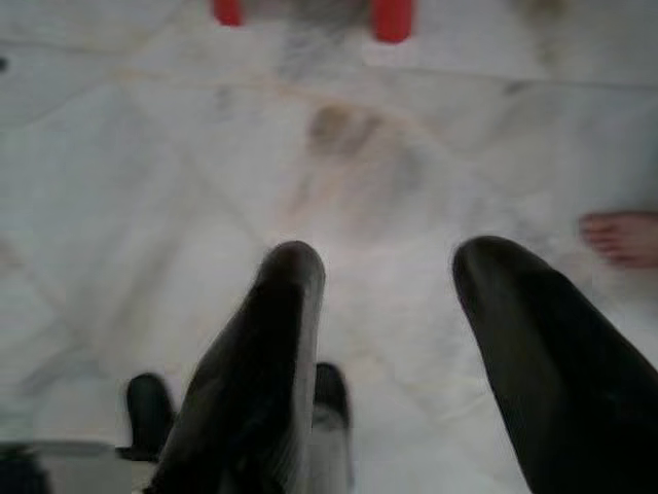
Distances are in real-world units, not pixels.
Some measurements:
A straight line from the spot at (427, 203) to the spot at (311, 87) would be 26.9 cm long.
A straight line from the spot at (402, 61) to the spot at (620, 104) would be 48.8 cm long.
A straight line from the spot at (238, 217) to the spot at (133, 26) would be 49.9 cm long.
Between the spot at (620, 104) and the spot at (427, 203), the lens is nearest to the spot at (427, 203).
Looking through the camera, the spot at (266, 209) is about 66.2 cm away.
The picture puts the spot at (133, 26) at a depth of 83.1 cm.
